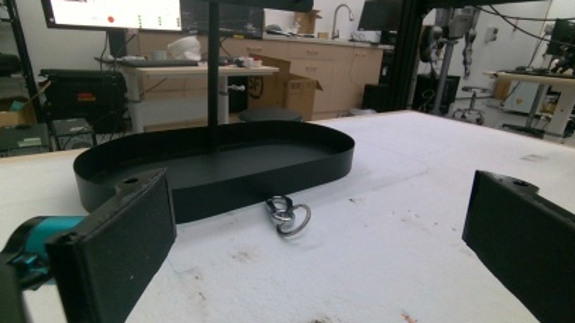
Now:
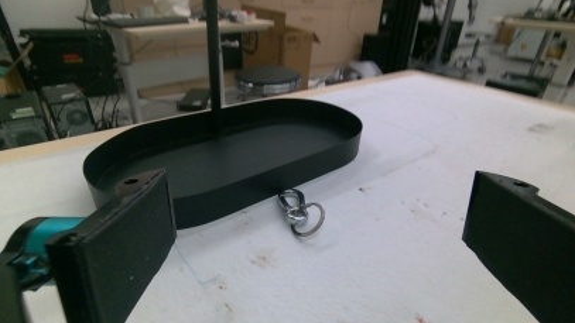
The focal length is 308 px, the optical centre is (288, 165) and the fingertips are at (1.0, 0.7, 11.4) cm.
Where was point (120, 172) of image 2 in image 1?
[113, 177]
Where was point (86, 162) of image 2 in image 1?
[78, 161]
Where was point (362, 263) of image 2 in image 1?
[347, 262]
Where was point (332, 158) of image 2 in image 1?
[324, 171]
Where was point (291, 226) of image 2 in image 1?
[277, 227]
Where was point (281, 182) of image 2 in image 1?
[271, 189]
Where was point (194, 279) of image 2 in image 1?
[170, 269]
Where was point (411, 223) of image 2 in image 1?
[401, 230]
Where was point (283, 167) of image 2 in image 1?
[273, 172]
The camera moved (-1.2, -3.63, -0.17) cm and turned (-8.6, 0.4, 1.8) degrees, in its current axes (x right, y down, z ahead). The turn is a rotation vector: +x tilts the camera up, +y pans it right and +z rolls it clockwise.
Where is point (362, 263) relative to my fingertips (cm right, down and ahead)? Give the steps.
Match in image 1: (347, 262)
Lens distortion: small
Without the rotation = (347, 262) rotated by (8.6, -0.4, -1.8) degrees = (345, 211)
Shift in y = 211 − 263 = -52 px
Pixels from centre = 211 − 165 = 46 px
Depth = (focal length × move down − pixels from centre × move ahead) ÷ shift = (308 × (-3.63) − 46 × (-0.17)) ÷ (-52) = (-1118.04 − (-7.82)) ÷ (-52) = -1110.22 ÷ (-52) = 21.4 cm
Right of the camera = (x − centre x) × depth ÷ focal length = (362 − 288) × 21.4 ÷ 308 = 5.1 cm
Down from the camera = (y − centre y) × depth ÷ focal length = (263 − 165) × 21.4 ÷ 308 = 6.8 cm
Offset = (right, down, depth) − fingertips = (5.1, 6.8, 21.4) − (1.0, 0.7, 11.4) = (4.1, 6.1, 10.0) cm
Would closing now pinch that exact spot? no
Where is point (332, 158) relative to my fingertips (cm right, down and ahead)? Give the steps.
Match in image 1: (324, 171)
Lens distortion: small
Without the rotation = (324, 171) rotated by (8.6, -0.4, -1.8) degrees = (322, 123)
Shift in y = 123 − 158 = -35 px
Pixels from centre = 123 − 165 = -42 px
Depth = (focal length × move down − pixels from centre × move ahead) ÷ shift = (308 × (-3.63) − (-42) × (-0.17)) ÷ (-35) = (-1118.04 − 7.14) ÷ (-35) = -1125.18 ÷ (-35) = 32.1 cm
Right of the camera = (x − centre x) × depth ÷ focal length = (332 − 288) × 32.1 ÷ 308 = 4.6 cm
Down from the camera = (y − centre y) × depth ÷ focal length = (158 − 165) × 32.1 ÷ 308 = -0.7 cm
Offset = (right, down, depth) − fingertips = (4.6, -0.7, 32.1) − (1.0, 0.7, 11.4) = (3.6, -1.4, 20.7) cm
Would closing now pinch that exact spot? no
